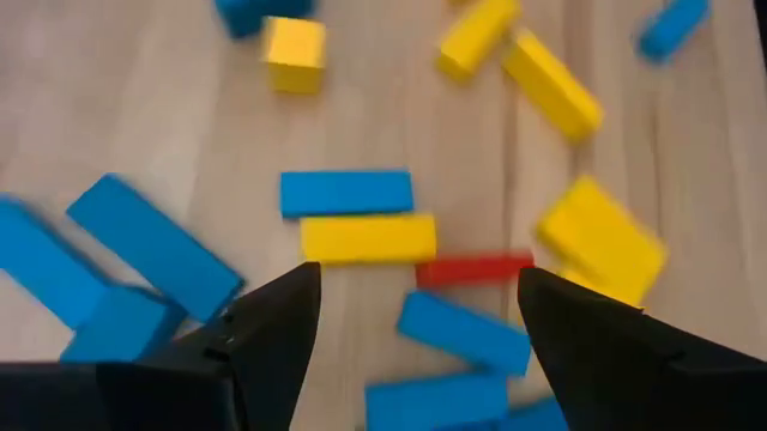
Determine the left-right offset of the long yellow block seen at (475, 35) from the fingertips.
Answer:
Right by 49 millimetres.
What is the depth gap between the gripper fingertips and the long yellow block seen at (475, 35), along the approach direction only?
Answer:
About 191 millimetres.
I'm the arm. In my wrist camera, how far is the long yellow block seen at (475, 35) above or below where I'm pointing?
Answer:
Up by 83 millimetres.
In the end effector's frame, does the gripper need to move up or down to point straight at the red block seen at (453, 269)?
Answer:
Down.
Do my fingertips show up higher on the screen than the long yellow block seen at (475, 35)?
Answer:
No.
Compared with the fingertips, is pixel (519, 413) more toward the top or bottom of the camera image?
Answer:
Bottom.
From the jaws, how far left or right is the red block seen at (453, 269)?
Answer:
Right by 26 millimetres.
